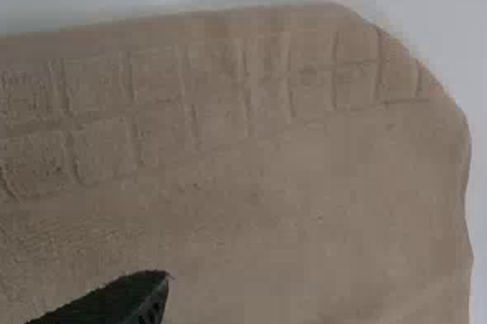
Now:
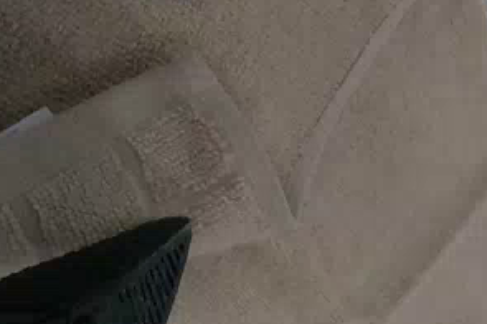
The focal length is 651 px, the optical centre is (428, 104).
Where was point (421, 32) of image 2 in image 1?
out of view
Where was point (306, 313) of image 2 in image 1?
out of view
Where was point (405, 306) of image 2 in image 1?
out of view
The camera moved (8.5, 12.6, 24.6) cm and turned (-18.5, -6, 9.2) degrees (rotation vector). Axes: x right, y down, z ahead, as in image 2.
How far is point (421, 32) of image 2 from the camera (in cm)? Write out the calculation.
Same point in image 1: out of view, so can't triangulate
Depth ≈ 30.0 cm
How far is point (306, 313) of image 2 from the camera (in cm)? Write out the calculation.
Same point in image 1: out of view, so can't triangulate
Depth ≈ 27.7 cm
